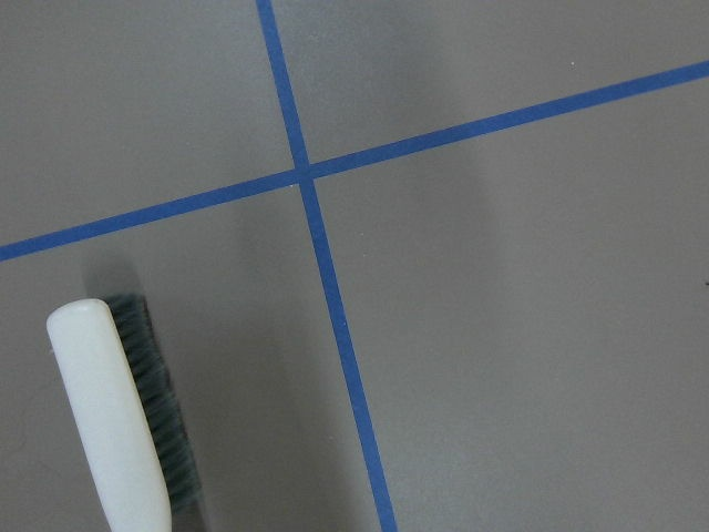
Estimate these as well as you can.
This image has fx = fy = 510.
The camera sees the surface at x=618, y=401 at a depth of 324 millimeters.
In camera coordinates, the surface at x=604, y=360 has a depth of 325 millimeters.
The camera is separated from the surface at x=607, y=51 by 329 millimeters.
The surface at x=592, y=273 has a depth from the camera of 327 millimeters.
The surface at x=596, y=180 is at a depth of 328 millimeters.
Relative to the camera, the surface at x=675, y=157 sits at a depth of 325 millimeters.
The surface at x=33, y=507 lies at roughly 348 millimeters from the camera.
